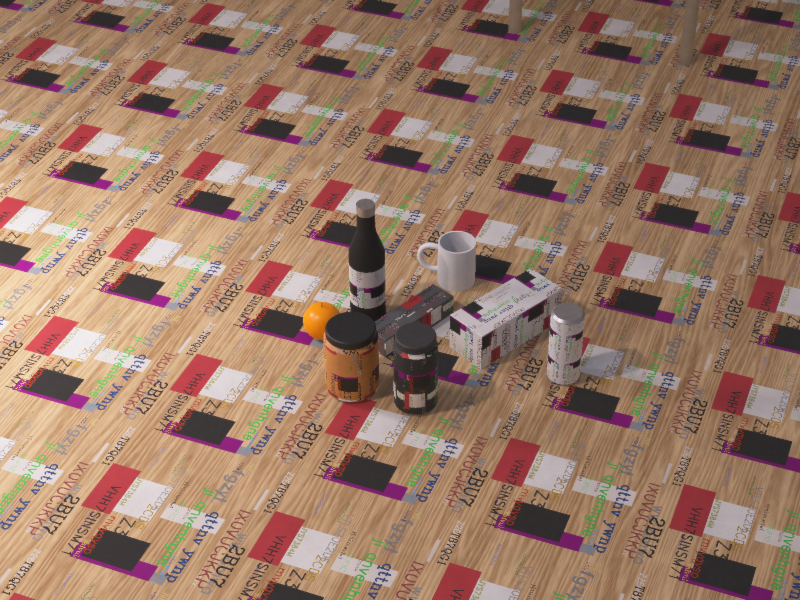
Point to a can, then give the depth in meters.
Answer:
(565, 343), 2.399 meters

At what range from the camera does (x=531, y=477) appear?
90.53 inches

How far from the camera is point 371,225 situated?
2.467 meters

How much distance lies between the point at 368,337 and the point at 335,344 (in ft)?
0.170

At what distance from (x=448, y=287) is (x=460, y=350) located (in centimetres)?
17.1

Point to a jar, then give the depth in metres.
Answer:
(415,368), 2.339 metres

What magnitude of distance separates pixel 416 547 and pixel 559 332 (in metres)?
0.426

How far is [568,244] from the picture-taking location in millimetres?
2752

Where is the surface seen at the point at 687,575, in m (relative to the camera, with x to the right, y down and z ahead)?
(0.403, 0.386, 2.149)

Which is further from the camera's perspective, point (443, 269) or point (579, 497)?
point (443, 269)

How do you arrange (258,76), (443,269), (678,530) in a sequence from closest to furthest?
(678,530), (443,269), (258,76)

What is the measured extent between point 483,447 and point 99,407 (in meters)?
0.610

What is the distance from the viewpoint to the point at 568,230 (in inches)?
109.65

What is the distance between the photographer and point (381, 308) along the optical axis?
2.565 m

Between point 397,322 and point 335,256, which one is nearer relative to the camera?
point 397,322

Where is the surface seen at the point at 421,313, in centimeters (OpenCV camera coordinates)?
(3.6, 2.2, 254.2)

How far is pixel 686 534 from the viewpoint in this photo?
2209mm

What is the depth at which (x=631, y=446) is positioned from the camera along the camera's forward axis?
2350mm

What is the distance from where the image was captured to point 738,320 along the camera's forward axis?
258.3 cm
